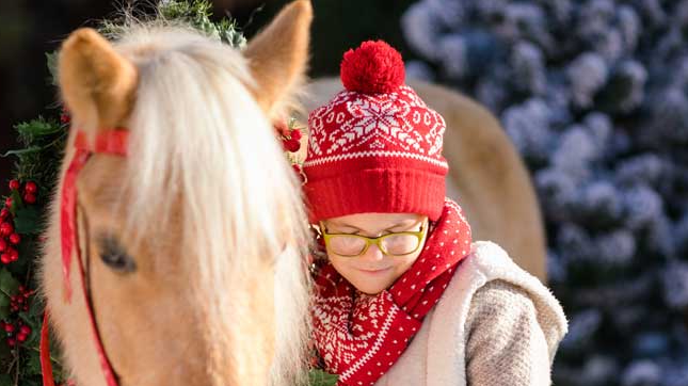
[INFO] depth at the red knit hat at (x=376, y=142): 1.86m.
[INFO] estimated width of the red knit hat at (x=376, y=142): 0.21m.
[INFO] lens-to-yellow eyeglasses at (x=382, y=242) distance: 1.89m.
